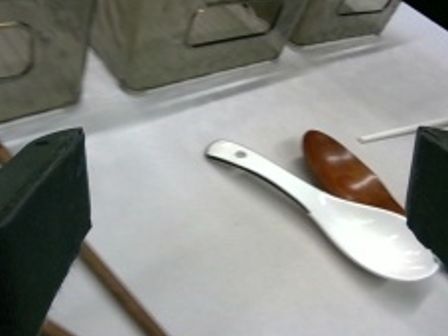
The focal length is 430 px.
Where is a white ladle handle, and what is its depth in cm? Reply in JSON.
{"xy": [225, 151], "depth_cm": 24.9}
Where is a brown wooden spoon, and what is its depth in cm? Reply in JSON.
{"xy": [344, 176], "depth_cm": 25.1}
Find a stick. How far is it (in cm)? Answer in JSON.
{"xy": [93, 263], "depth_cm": 18.2}
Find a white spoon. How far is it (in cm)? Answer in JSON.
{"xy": [368, 232], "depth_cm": 23.0}
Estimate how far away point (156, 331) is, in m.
0.170
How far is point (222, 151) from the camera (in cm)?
25.0
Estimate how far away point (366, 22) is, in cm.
42.5
